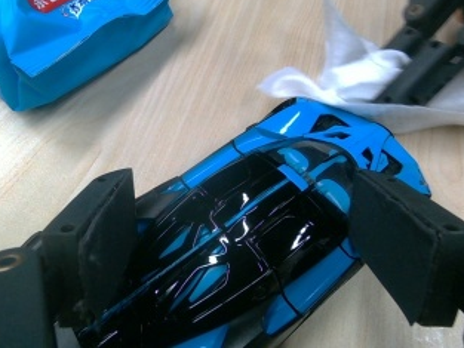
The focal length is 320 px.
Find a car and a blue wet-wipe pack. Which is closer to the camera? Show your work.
Car: pixel (243, 256), depth ~ 9.3 cm
Blue wet-wipe pack: pixel (34, 40), depth ~ 13.5 cm
Compare the depths: 9.3 < 13.5
Closer to the camera: car
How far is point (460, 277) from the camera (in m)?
0.062
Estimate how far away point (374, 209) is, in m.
0.080
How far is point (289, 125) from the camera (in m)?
0.132
